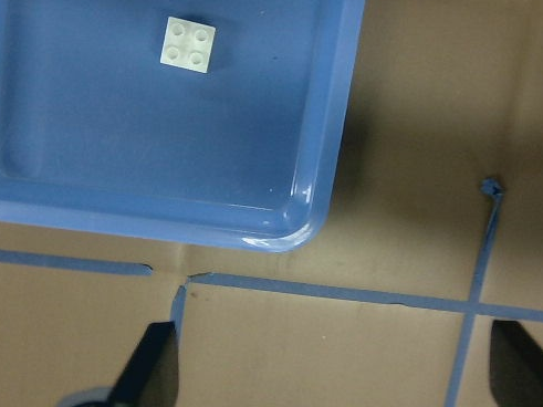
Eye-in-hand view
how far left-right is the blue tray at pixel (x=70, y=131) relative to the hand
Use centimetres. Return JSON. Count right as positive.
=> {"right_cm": -18.5}
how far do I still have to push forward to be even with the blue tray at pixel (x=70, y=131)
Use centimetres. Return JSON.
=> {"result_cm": 23.7}
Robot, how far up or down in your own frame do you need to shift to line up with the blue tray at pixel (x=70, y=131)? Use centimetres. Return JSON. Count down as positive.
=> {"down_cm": -4.2}
